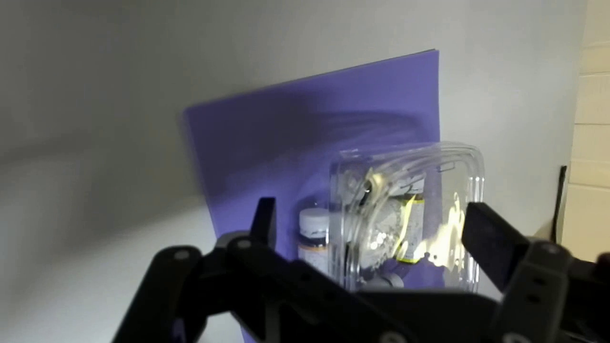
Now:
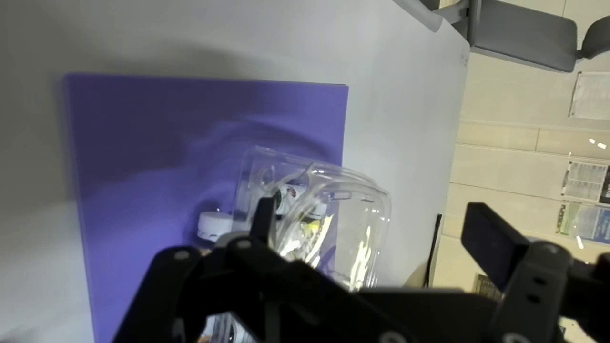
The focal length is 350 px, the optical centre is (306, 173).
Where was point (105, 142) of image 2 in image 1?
[223, 157]
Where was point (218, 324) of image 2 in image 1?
hidden
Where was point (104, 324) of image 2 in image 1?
hidden
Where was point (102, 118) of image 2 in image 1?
[217, 138]
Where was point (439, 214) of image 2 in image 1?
[563, 166]
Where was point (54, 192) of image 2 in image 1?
[192, 205]
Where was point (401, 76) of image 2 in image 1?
[499, 21]
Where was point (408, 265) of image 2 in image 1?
[527, 226]
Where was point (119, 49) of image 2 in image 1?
[221, 75]
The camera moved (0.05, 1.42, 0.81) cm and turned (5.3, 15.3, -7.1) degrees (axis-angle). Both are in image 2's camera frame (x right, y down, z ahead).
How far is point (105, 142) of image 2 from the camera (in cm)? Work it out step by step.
In image 1: (223, 157)
Lens distortion: small
Without the rotation = (223, 157) rotated by (-5.3, -15.3, 7.1) degrees = (116, 172)
Parallax in y = 172 − 142 = 30 px
Pixels from centre = 172 − 173 = -1 px
Depth = (focal length × move down − pixels from centre × move ahead) ÷ parallax = (350 × 1.42 − (-1) × 0.81) ÷ 30 = (497 − (-0.81)) ÷ 30 = 497.81 ÷ 30 = 16.6 cm
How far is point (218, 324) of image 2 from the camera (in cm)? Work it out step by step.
In image 1: hidden, so can't triangulate
Depth by eye ≈ 21.4 cm
